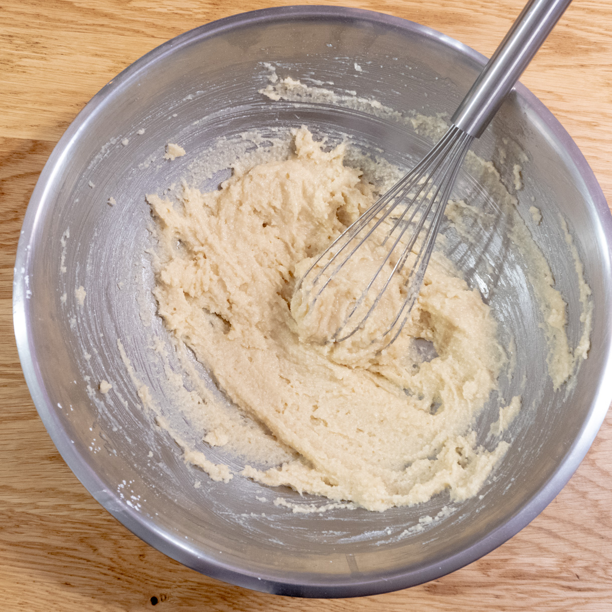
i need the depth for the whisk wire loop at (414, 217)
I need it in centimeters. 32.4
